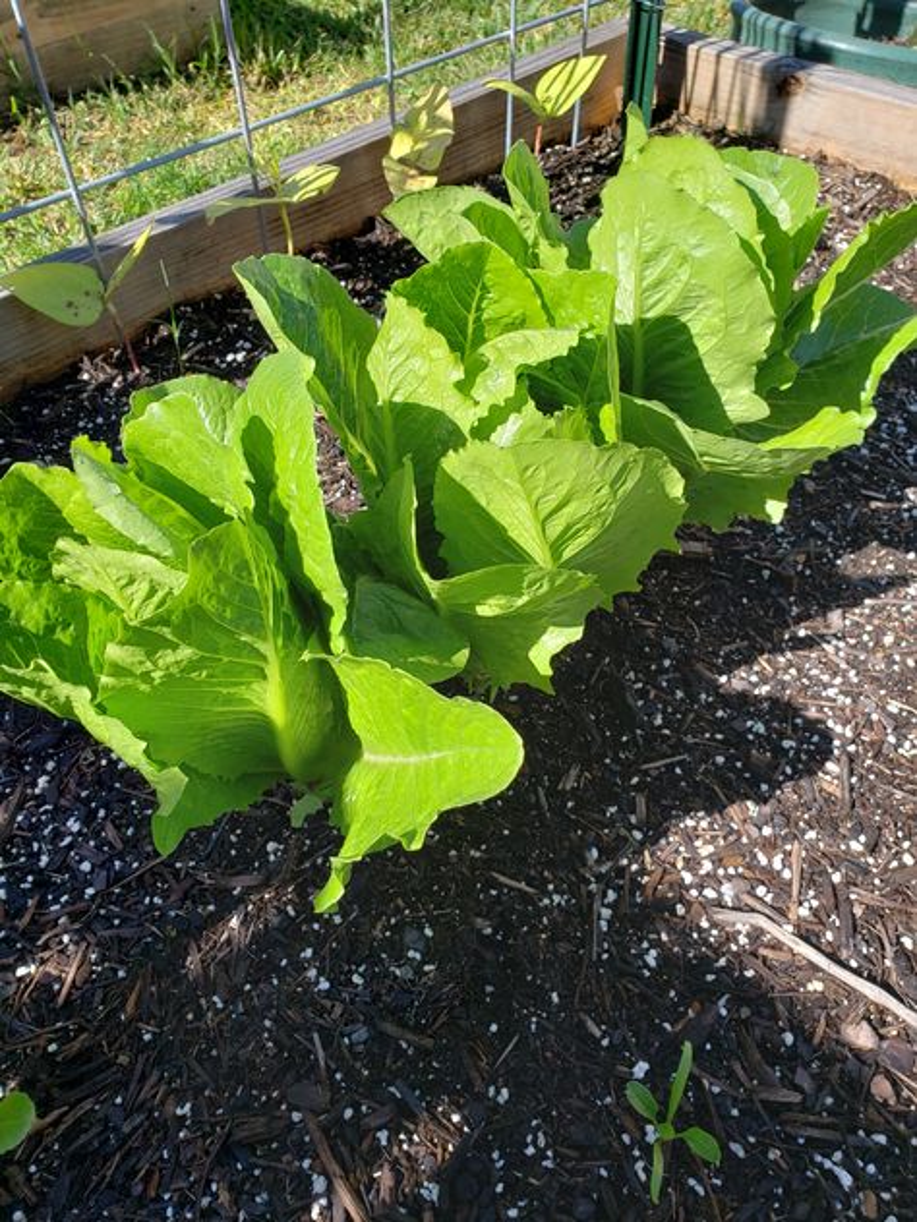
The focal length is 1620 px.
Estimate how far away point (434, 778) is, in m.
0.837
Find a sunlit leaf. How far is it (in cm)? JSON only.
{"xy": [126, 263], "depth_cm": 121.1}
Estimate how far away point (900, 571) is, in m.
1.234
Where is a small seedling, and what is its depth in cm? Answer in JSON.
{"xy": [668, 1122], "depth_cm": 91.6}
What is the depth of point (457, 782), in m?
0.819
